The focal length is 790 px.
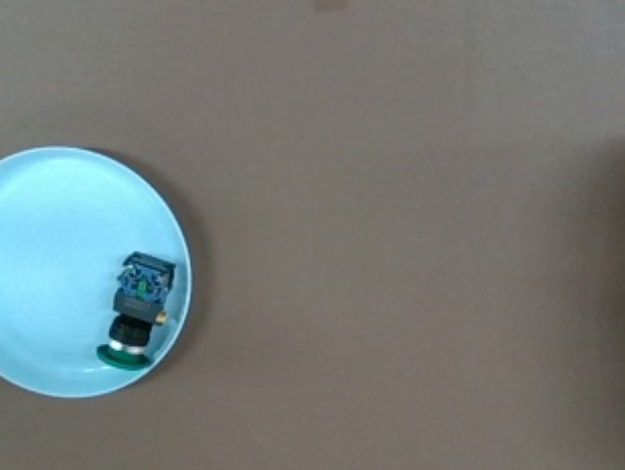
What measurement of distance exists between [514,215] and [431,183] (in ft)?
0.207

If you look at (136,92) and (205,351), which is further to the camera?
(205,351)

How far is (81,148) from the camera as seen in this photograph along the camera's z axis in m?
0.556

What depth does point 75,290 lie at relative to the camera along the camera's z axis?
1.893 ft

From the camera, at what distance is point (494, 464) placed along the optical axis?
59.4 centimetres

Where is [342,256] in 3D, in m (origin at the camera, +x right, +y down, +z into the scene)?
(0.022, 0.015, 0.568)

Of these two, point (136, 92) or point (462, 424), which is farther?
point (462, 424)

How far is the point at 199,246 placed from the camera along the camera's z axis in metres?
0.570

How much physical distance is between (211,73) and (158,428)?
0.269m

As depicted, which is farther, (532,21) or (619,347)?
(619,347)

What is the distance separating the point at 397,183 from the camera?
1.824 ft

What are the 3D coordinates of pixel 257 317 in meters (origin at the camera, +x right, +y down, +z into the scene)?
(-0.040, 0.060, 0.579)

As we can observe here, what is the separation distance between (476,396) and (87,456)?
0.299 m

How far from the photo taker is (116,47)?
0.544 m

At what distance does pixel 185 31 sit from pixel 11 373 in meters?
0.281

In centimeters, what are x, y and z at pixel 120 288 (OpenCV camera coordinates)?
(-13.6, 3.8, 55.1)

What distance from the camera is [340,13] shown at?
0.534 metres

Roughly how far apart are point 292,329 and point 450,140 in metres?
0.177

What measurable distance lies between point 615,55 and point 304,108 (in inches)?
8.47

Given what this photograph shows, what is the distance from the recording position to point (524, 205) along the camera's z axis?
556 millimetres

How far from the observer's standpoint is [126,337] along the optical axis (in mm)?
558
